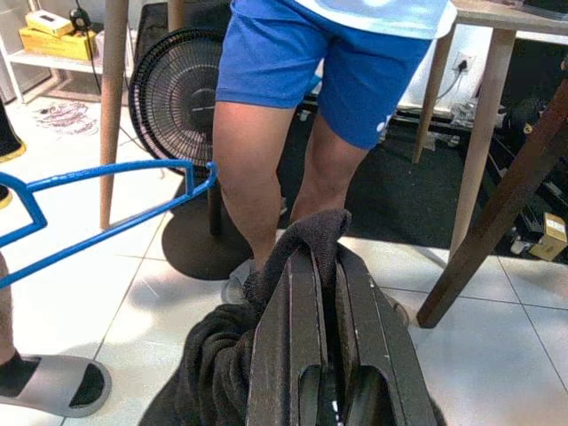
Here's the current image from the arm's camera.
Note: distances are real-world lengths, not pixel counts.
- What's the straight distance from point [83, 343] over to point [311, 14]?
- Measured in 3D, the distance from point [83, 343] to point [311, 14] is 81.5 cm.
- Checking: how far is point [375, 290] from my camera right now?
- The estimated depth of point [375, 290] from the camera is 8.3 cm.
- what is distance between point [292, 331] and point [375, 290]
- The estimated distance from point [375, 290] to point [292, 331] is 2.4 cm.
